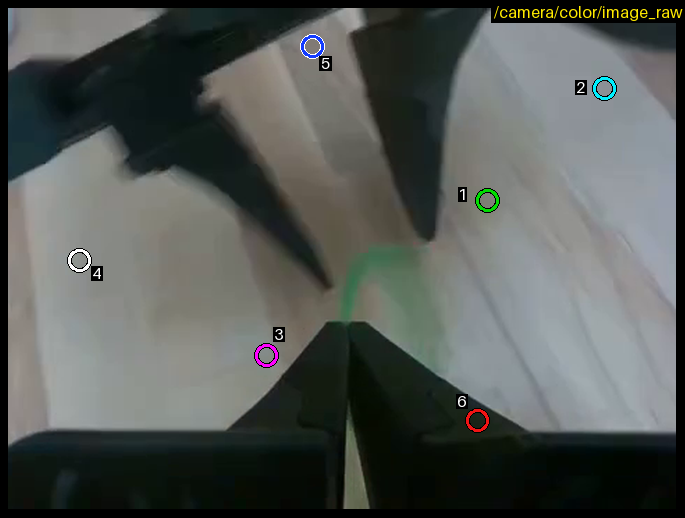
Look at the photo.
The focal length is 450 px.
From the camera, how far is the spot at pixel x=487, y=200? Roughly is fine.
~179 millimetres

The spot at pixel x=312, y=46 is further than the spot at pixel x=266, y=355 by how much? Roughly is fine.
~52 millimetres

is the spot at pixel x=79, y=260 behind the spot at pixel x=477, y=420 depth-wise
Yes

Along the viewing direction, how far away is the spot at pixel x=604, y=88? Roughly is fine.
~196 millimetres

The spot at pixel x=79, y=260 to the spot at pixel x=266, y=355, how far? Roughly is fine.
~89 millimetres

